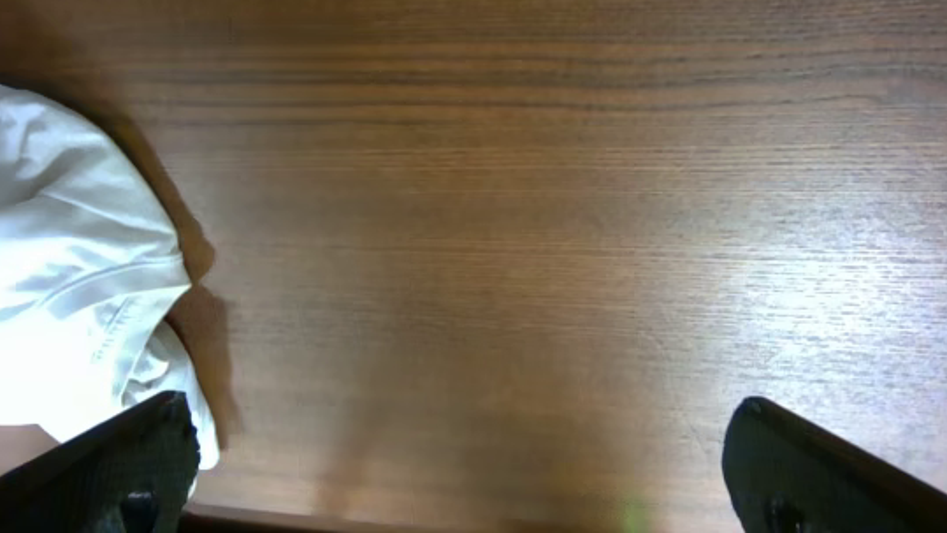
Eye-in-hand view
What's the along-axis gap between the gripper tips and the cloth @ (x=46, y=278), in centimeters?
18.6 cm

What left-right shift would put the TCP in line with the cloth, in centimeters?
22.2 cm left

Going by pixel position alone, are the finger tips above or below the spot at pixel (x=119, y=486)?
above

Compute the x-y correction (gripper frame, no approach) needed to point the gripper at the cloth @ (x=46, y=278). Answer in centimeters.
22.2 cm left / 8.5 cm down

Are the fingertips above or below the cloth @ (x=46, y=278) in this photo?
below

